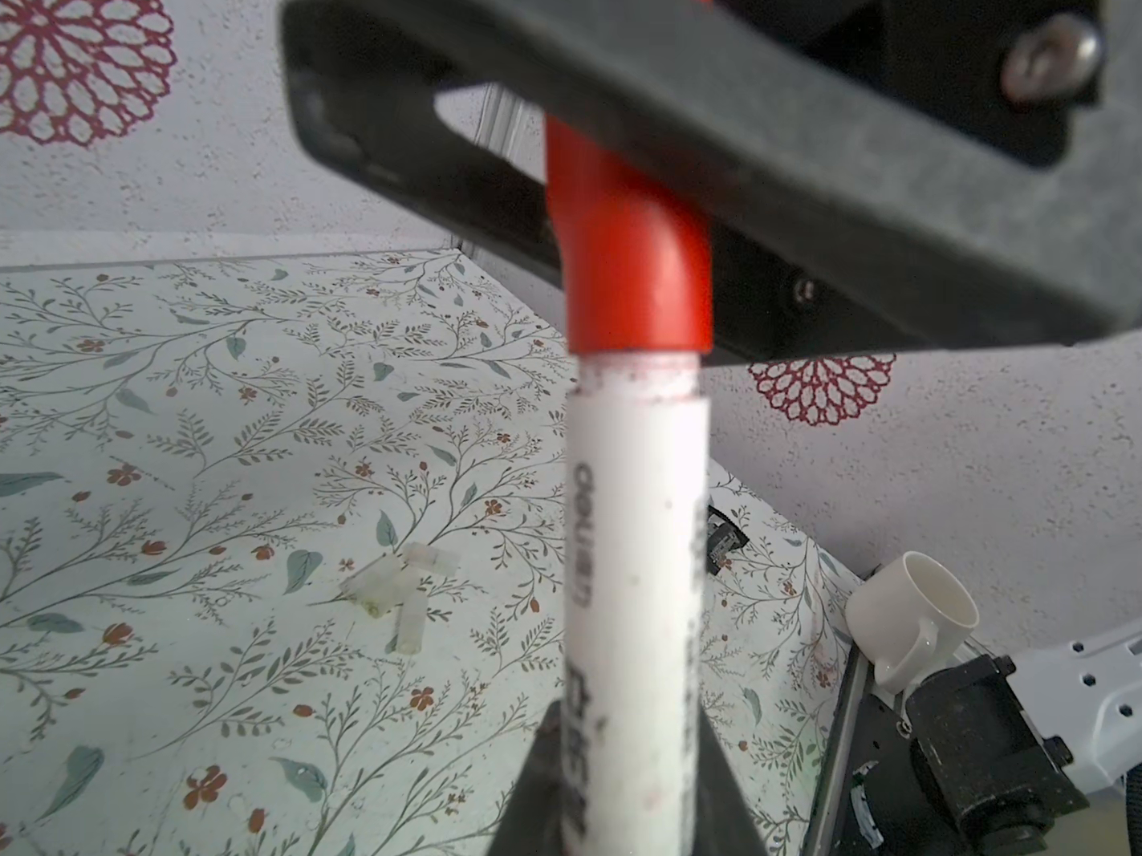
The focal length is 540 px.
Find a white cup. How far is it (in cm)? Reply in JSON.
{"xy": [918, 611], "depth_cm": 47.9}
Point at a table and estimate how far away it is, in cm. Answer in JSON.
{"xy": [114, 444], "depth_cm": 36.3}
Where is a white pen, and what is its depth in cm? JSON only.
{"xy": [633, 569], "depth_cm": 5.3}
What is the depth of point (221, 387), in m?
0.435
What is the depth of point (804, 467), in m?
0.681
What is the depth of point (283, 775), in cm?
27.5
